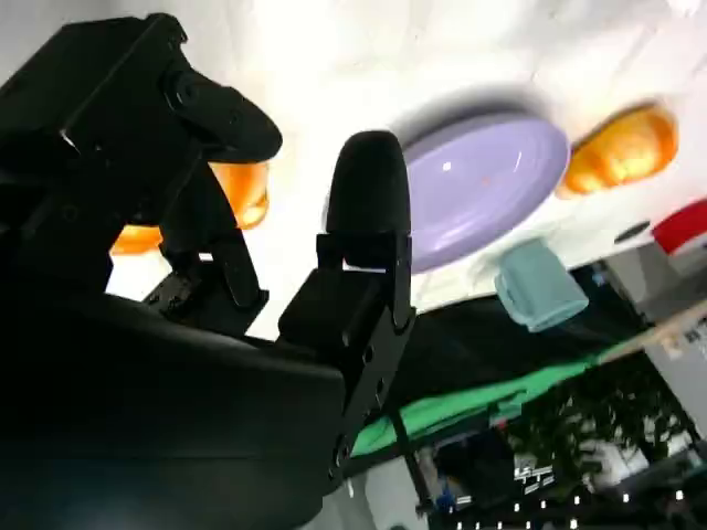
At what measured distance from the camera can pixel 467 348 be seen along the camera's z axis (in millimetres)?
1048

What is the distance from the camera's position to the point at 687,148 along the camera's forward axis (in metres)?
0.461

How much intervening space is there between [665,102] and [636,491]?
4.814 meters

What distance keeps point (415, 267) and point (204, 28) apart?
0.296 m

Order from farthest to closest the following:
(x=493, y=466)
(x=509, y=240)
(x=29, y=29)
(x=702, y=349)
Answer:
(x=493, y=466), (x=702, y=349), (x=509, y=240), (x=29, y=29)

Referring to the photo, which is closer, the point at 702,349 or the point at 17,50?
the point at 17,50

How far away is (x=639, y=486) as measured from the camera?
12.943ft

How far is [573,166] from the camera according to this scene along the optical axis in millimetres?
371

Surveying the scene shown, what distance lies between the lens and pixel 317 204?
1.035 ft

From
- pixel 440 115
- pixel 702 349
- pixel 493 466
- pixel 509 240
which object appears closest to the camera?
pixel 440 115

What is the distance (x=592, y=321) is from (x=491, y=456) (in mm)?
2847

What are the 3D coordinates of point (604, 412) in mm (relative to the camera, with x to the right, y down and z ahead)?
(2315, 1323, 3956)

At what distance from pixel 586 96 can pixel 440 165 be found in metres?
0.119

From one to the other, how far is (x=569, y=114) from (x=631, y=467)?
4.691 meters

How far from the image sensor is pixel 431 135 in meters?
0.275

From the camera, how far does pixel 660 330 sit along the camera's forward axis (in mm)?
1853

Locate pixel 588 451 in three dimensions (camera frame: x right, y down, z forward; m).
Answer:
(2.225, 1.729, 4.069)

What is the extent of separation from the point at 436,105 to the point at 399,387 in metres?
0.824

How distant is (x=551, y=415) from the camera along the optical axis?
4.184m

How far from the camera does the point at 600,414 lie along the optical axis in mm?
3974

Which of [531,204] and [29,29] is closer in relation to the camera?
[29,29]

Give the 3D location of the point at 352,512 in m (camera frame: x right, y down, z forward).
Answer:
(-0.004, 1.268, 2.233)

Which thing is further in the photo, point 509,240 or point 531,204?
point 509,240
